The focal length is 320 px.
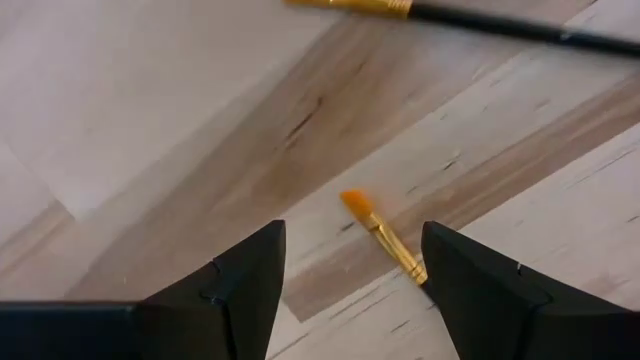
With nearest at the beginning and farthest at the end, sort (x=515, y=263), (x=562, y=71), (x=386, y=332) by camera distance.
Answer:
(x=515, y=263), (x=562, y=71), (x=386, y=332)

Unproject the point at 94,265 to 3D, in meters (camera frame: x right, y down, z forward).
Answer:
(-0.096, 0.035, 0.135)

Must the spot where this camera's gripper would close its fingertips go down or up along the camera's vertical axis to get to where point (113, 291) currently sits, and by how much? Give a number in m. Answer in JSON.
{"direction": "down", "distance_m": 0.028}

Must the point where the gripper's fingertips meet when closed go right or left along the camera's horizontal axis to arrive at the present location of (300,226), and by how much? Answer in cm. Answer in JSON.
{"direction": "left", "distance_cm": 1.9}

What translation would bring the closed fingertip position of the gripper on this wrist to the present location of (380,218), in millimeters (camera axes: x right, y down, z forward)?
(13, -5, 20)

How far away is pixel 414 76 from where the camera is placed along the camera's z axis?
11.8 centimetres

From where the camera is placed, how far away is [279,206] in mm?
129

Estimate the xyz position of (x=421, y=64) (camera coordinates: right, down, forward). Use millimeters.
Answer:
(36, -43, 117)

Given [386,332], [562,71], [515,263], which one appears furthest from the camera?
[386,332]

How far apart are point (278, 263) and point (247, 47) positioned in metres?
0.077

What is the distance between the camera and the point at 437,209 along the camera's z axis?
0.129 m

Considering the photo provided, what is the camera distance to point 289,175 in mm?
126

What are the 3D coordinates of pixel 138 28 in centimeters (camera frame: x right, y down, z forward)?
(-6.6, -5.5, 11.4)

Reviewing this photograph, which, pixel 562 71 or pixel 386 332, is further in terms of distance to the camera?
pixel 386 332

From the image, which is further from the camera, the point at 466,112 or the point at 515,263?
the point at 466,112

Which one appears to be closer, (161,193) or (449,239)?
(449,239)

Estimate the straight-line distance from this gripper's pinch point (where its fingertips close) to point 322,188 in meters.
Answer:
0.026

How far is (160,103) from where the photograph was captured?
120 millimetres

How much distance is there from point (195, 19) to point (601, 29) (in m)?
0.144

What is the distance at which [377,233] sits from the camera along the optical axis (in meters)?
0.130

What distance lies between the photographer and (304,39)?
115 mm

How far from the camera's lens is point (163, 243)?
0.436ft

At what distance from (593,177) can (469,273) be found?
0.093 meters

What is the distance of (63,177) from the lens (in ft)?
0.417

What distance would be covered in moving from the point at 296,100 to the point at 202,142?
0.129 feet

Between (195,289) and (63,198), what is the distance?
106 millimetres
